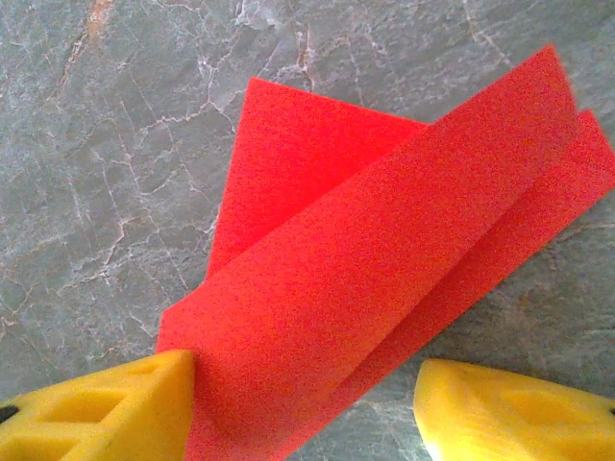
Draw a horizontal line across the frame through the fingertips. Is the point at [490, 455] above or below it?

below

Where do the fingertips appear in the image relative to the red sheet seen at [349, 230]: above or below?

below

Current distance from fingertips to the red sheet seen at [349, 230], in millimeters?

roughly 38 mm

